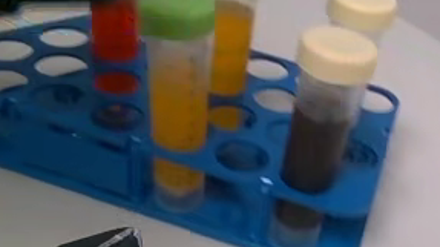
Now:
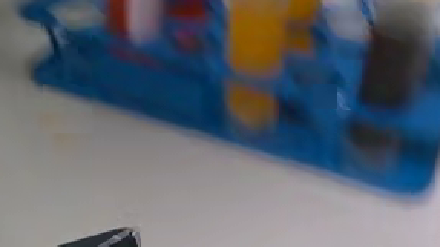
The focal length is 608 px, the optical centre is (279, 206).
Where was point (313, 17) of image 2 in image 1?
[239, 91]
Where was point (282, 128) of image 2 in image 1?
[208, 202]
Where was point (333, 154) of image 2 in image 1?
[259, 229]
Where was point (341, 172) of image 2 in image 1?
out of view
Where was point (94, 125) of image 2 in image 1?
[13, 196]
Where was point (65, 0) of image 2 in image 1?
out of view
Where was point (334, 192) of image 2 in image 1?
out of view
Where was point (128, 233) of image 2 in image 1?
on the gripper
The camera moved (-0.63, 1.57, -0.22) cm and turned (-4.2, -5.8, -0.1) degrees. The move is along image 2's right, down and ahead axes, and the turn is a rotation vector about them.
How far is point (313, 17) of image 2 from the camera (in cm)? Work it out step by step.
Match in image 1: (239, 91)
Lens distortion: small
With the camera's turn undone = (239, 91) rotated by (4.2, 5.8, 0.1) degrees = (301, 44)
Parallax in y = 44 - 17 = 27 px
Pixels from centre = 44 - 206 = -162 px
Depth = (focal length · move down - pixels from centre · move ahead) / parallax = (608 · 1.57 - (-162) · (-0.22)) / 27 = (954.56 - 35.64) / 27 = 918.92 / 27 = 34.0 cm
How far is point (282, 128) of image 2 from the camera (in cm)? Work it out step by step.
Match in image 1: (208, 202)
Lens distortion: small
With the camera's turn undone = (208, 202) rotated by (4.2, 5.8, 0.1) degrees = (270, 157)
Parallax in y = 157 - 128 = 29 px
Pixels from centre = 157 - 206 = -49 px
Depth = (focal length · move down - pixels from centre · move ahead) / parallax = (608 · 1.57 - (-49) · (-0.22)) / 29 = (954.56 - 10.78) / 29 = 943.78 / 29 = 32.5 cm
